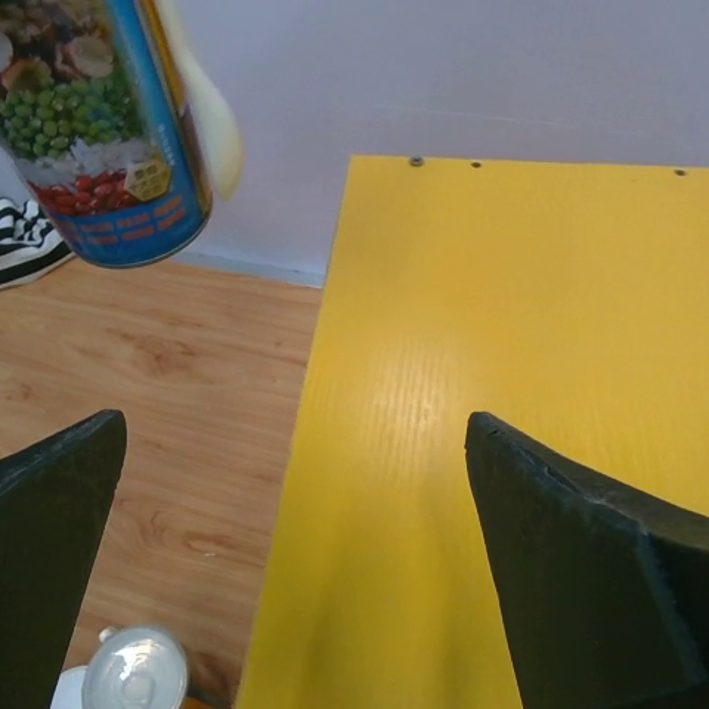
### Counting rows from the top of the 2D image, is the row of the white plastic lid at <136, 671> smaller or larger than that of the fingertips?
larger

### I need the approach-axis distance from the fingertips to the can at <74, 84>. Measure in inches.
3.5 inches

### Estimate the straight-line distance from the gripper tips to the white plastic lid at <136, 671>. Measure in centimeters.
29.5 centimeters

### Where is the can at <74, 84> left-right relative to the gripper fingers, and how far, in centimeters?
left: 6.6 centimeters

